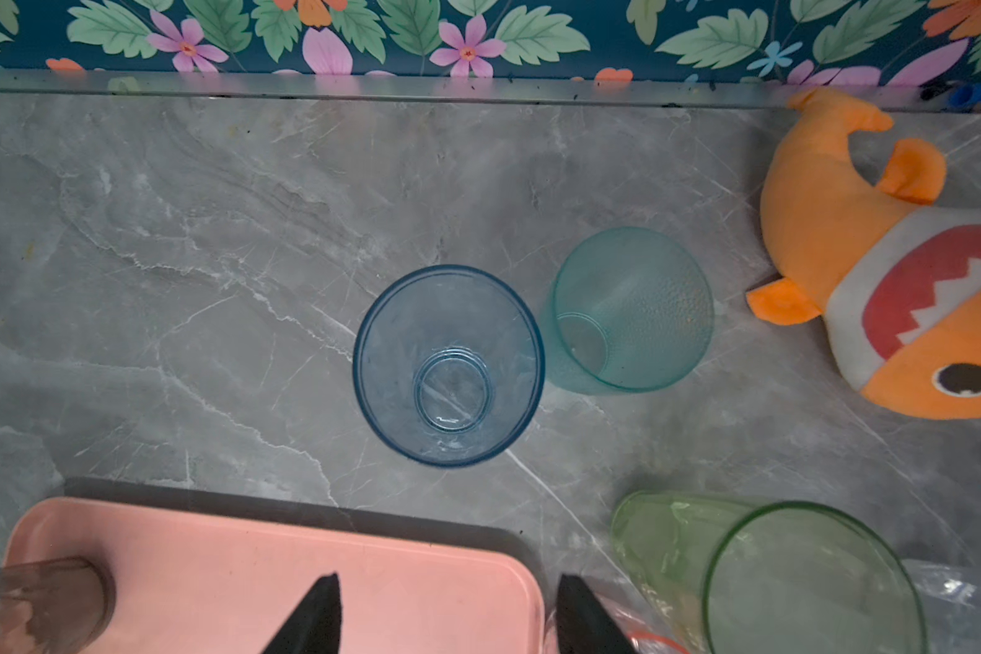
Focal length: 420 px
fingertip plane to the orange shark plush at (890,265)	190 millimetres.
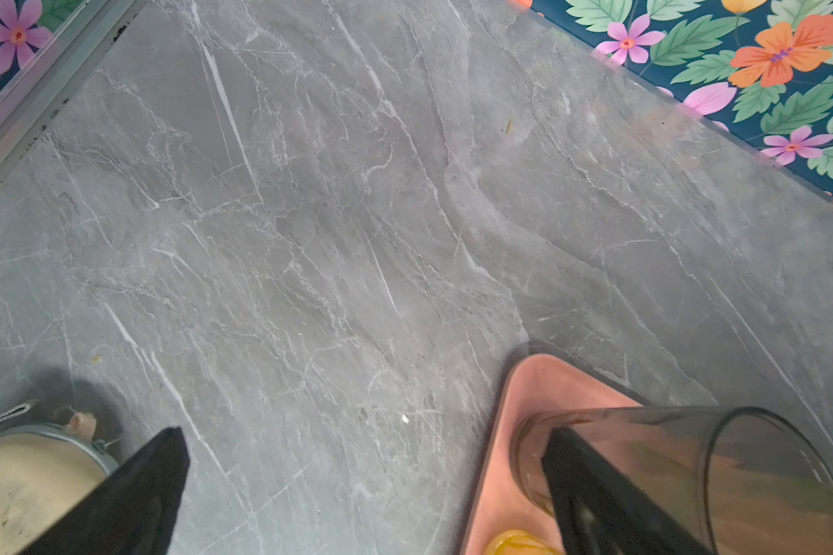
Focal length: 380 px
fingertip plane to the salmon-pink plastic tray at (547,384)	147 millimetres.
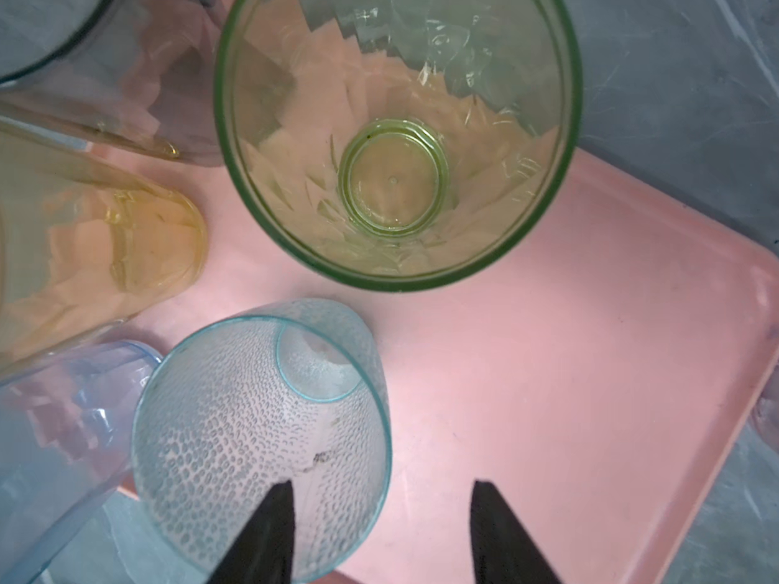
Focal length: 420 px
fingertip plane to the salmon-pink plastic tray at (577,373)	125 millimetres.
